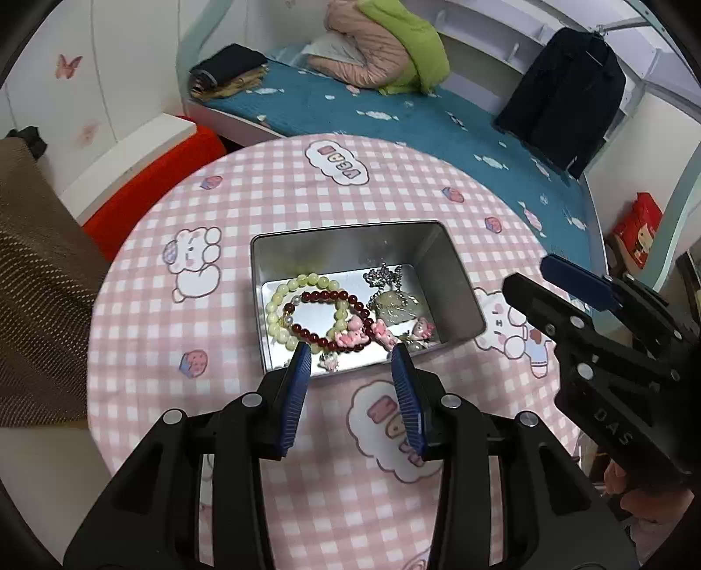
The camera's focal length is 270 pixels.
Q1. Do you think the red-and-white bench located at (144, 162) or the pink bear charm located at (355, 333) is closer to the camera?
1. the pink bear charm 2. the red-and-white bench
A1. 1

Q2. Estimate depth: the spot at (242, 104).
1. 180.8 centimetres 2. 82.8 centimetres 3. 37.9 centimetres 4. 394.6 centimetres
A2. 2

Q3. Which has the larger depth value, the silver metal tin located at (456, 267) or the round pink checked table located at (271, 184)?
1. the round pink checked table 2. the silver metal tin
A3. 1

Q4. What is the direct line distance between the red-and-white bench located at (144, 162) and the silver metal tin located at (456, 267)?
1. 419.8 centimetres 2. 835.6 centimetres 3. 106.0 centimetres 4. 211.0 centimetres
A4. 3

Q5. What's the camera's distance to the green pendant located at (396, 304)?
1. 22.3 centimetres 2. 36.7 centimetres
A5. 1

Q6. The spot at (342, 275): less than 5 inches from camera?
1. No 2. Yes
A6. 1

